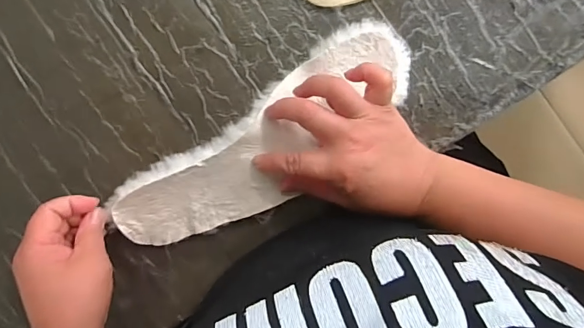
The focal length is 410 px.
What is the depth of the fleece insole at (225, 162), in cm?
35.3
